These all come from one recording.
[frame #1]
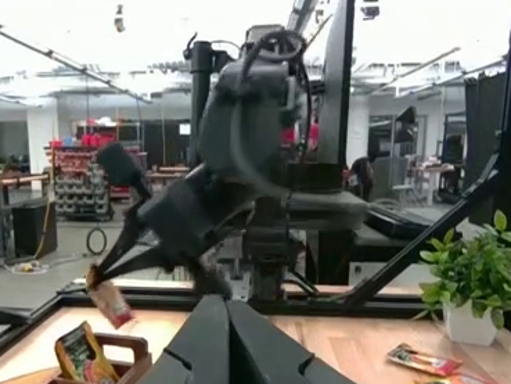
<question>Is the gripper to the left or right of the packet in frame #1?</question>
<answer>right</answer>
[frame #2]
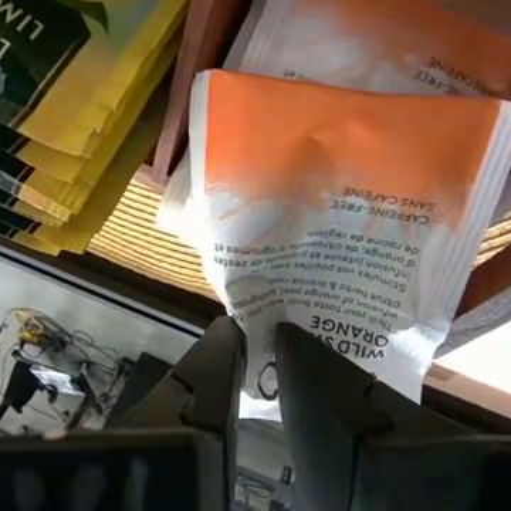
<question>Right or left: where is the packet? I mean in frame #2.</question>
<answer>right</answer>
